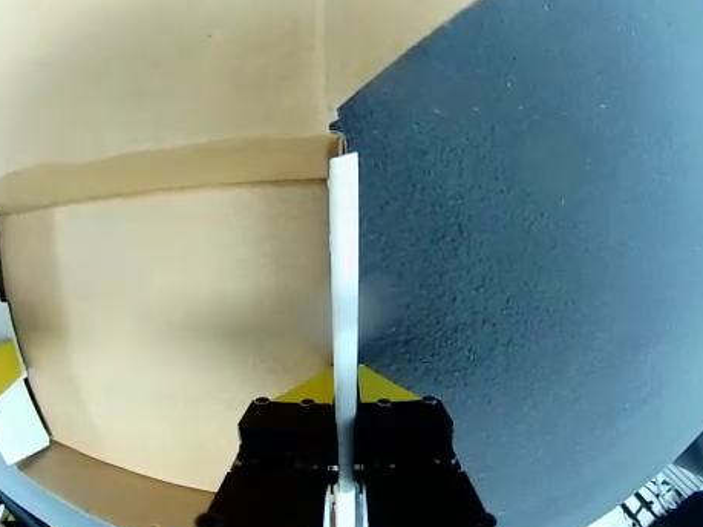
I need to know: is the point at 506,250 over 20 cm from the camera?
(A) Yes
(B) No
B

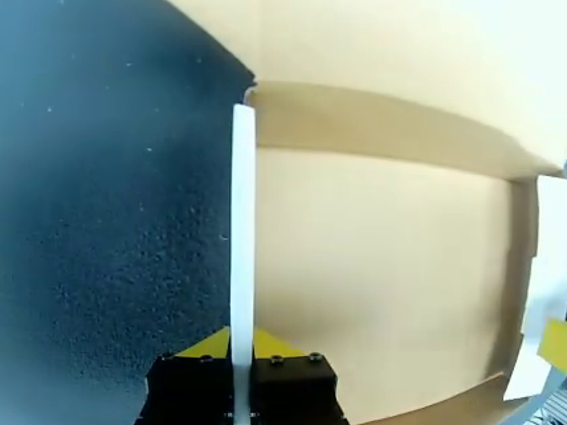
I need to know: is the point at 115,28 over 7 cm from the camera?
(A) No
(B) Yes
B

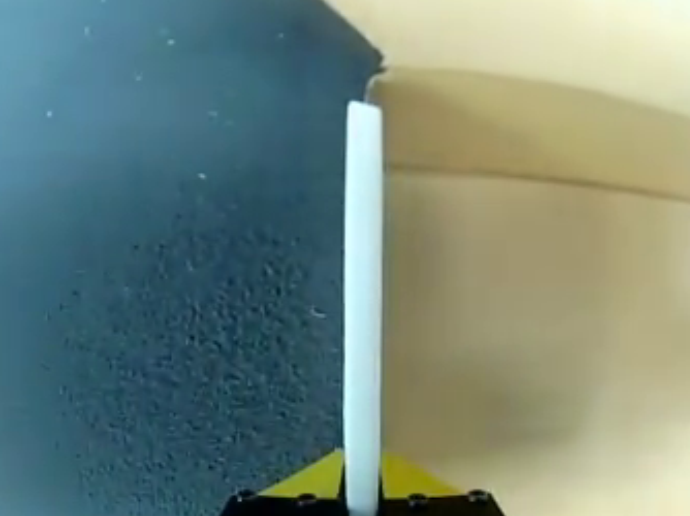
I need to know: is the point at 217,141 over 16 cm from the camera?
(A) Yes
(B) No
B

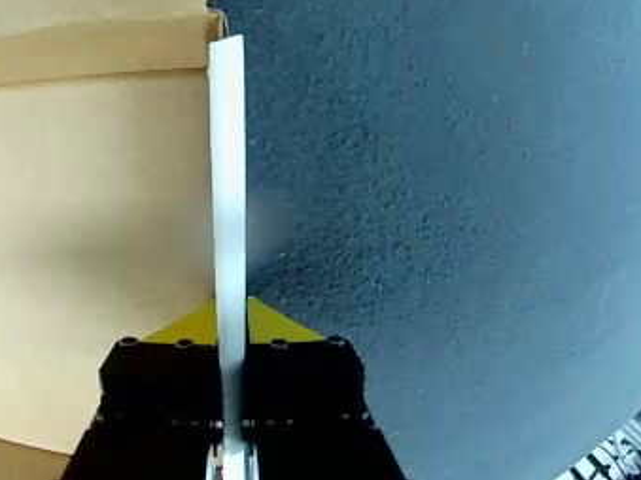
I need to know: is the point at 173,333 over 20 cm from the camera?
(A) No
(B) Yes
A

